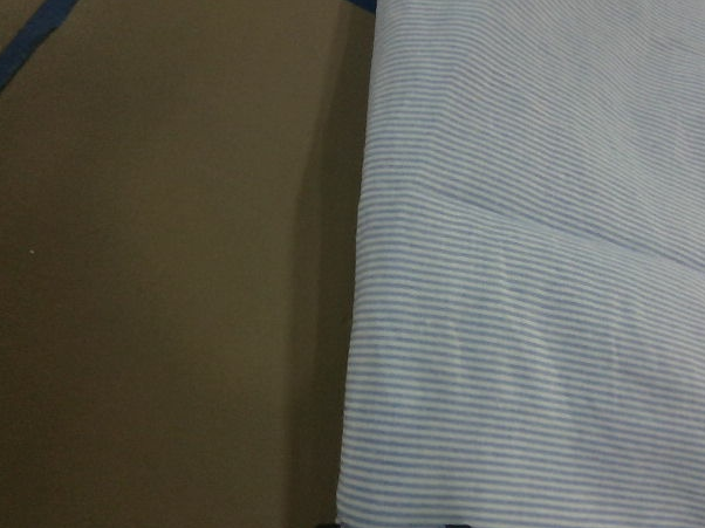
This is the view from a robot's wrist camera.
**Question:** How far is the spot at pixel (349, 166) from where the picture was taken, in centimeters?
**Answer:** 20.6 cm

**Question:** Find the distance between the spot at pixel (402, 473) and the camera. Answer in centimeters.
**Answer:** 15.1 cm

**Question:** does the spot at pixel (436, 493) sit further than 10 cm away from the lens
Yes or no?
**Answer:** yes

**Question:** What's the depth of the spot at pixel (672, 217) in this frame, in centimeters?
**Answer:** 22.0 cm

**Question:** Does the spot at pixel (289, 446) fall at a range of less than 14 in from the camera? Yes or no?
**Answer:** yes

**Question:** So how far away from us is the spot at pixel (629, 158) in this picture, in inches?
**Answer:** 8.9 in

